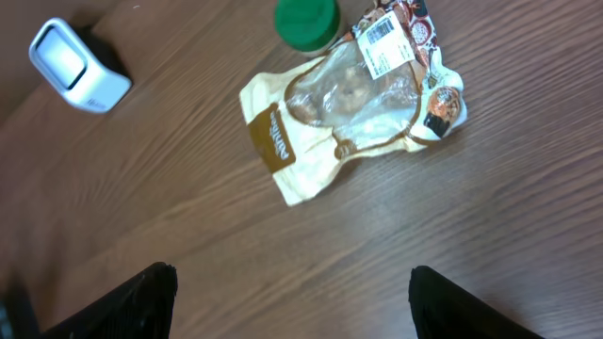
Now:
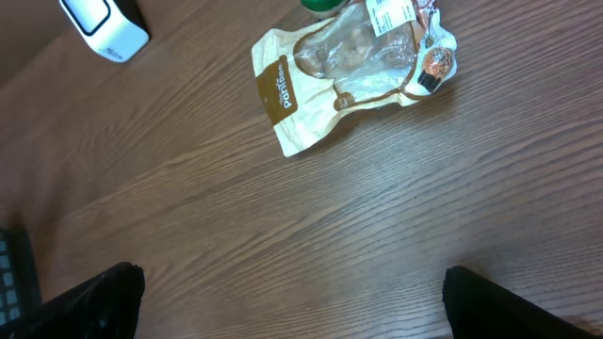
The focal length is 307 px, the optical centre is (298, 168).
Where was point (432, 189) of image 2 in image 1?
[449, 227]
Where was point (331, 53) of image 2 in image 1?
[326, 97]
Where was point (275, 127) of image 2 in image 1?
[274, 176]
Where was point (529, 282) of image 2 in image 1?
[567, 323]
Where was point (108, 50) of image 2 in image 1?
[90, 101]
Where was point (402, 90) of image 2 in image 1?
[408, 134]
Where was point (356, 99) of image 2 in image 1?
[358, 146]
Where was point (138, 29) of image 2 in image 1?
[117, 78]
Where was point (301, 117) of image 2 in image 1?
[300, 168]
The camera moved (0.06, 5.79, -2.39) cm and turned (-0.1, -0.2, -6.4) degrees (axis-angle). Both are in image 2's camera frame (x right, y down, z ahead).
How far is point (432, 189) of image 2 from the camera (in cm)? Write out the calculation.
Same point in image 1: (449, 227)
Lens distortion: small
Without the rotation = (449, 227) rotated by (0.1, 0.2, 6.4) degrees = (443, 243)
Parallax in y = 243 - 189 = 54 px
Pixels from centre = 243 - 168 = 75 px
Depth = (focal length × move down - pixels from centre × move ahead) / parallax = (307 × 5.79 - 75 × (-2.39)) / 54 = (1777.53 - (-179.25)) / 54 = 1956.78 / 54 = 36.2 cm
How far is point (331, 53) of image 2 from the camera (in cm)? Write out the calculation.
Same point in image 1: (326, 97)
Lens distortion: small
Without the rotation = (326, 97) rotated by (0.1, 0.2, 6.4) degrees = (335, 100)
Parallax in y = 100 - 53 = 47 px
Pixels from centre = 100 - 168 = -68 px
Depth = (focal length × move down - pixels from centre × move ahead) / parallax = (307 × 5.79 - (-68) × (-2.39)) / 47 = (1777.53 - 162.52) / 47 = 1615.01 / 47 = 34.4 cm
